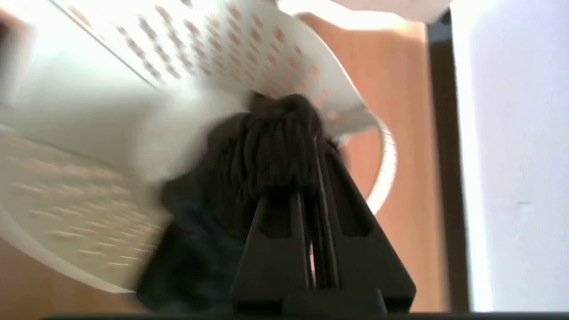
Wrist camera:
Input: Distance from camera: which is greater, the spot at pixel <345, 24> or the spot at pixel <53, 165>?
Output: spot at pixel <345, 24>
Input: What's the camera depth reading for the spot at pixel <74, 149>? [inches] Leave out the unit.
Output: 17.2
Input: What's the range from the camera to the spot at pixel <525, 63>? [inches] Leave out the unit.
Output: 20.6
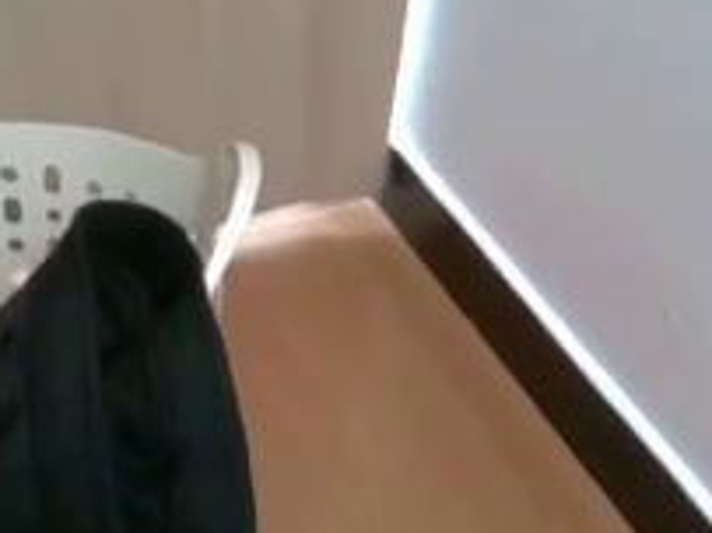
Input: What's the camera depth reading for the spot at pixel <275, 177>? [inches] Leave out the unit.
Output: 51.4
Input: What's the range from the camera to the spot at pixel <506, 313>? [inches] Leave out the unit.
Output: 46.9
